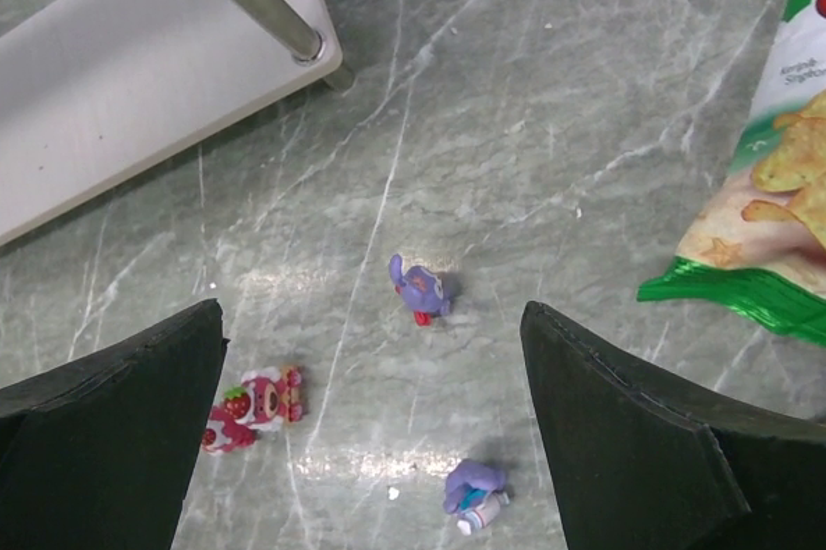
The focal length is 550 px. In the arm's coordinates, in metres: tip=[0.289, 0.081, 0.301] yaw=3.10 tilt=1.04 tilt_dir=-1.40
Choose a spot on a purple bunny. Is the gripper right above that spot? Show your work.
Purple bunny: at (422, 288)
Going straight down, the gripper lands at: (517, 318)
Error right in the picture: about -0.058 m
Error up in the picture: about 0.022 m
Picture right, in the arm's axes = (cos(yaw), sin(yaw)) = (cos(3.10), sin(3.10)) = (-0.999, 0.042)
Picture up, in the arm's axes = (-sin(yaw), cos(yaw)) = (-0.042, -0.999)
Move = error right * picture right + error up * picture up = -0.058 * (-0.999, 0.042) + 0.022 * (-0.042, -0.999) = (0.057, -0.024) m
Goal = tip + move = (0.289, 0.081) + (0.057, -0.024) = (0.346, 0.057) m
Length of the move = sqrt(0.057^2 + (-0.024)^2) = 0.062 m
Lined up (within 0.02 m)? 0.062 >= 0.02, so no
